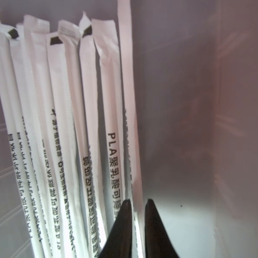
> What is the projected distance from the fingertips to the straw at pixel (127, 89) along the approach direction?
Approx. 3.4 cm
